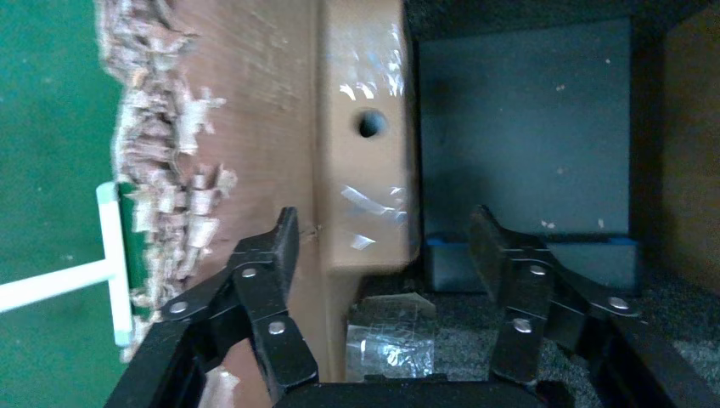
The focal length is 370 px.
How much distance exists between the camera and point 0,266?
491 millimetres
